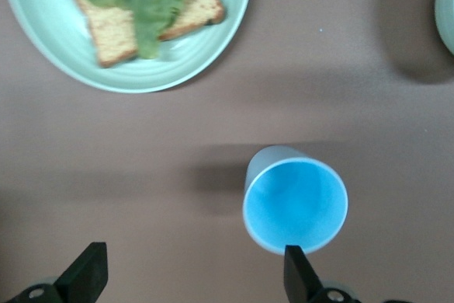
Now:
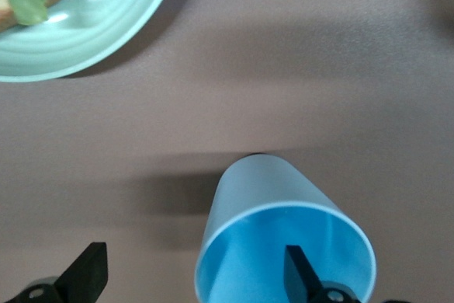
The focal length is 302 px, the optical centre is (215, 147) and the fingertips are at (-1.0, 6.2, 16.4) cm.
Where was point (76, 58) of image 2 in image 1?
[164, 80]
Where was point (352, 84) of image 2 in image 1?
[336, 103]
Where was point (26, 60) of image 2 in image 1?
[132, 80]
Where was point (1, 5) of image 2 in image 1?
[127, 48]
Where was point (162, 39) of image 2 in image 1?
[217, 69]
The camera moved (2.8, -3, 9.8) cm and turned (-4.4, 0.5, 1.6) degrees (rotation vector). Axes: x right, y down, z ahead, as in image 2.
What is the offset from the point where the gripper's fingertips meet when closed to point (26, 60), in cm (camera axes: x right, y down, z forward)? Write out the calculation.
Same point in image 1: (132, 80)
Lens distortion: small
With the camera's turn undone = (132, 80) rotated by (4.4, -0.5, -1.6) degrees = (125, 57)
Shift in x = 125 - 26 = 99 px
Pixels from centre = 125 - 215 = -90 px
Depth = (focal length * move right - pixels from centre * move ahead) / shift = (302 * 2.8 - (-90) * 9.8) / 99 = (845.6 - (-882)) / 99 = 1727.6 / 99 = 17.5 cm
Right of the camera ~ -11.1 cm
Down from the camera ~ -5.0 cm
Offset = (right, down, depth) - fingertips = (-11.1, -5.0, 17.5) - (-1.0, 6.2, 16.4) = (-10.1, -11.2, 1.1) cm
If I closed now, would that point be between the fingertips? no
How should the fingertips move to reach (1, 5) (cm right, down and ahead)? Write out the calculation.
Same point in image 1: (127, 48)
Lens distortion: small
With the camera's turn undone = (127, 48) rotated by (4.4, -0.5, -1.6) degrees = (118, 24)
Shift in x = 118 - 1 = 117 px
Pixels from centre = 118 - 215 = -97 px
Depth = (focal length * move right - pixels from centre * move ahead) / shift = (302 * 2.8 - (-97) * 9.8) / 117 = (845.6 - (-950.6)) / 117 = 1796.2 / 117 = 15.4 cm
Right of the camera = (x - centre x) * depth / focal length = (1 - 215) * 15.4 / 302 = -10.9 cm
Down from the camera = (y - centre y) * depth / focal length = (5 - 147) * 15.4 / 302 = -7.2 cm
Offset = (right, down, depth) - fingertips = (-10.9, -7.2, 15.4) - (-1.0, 6.2, 16.4) = (-9.9, -13.4, -1.0) cm
If I closed now, would that point be between the fingertips? no
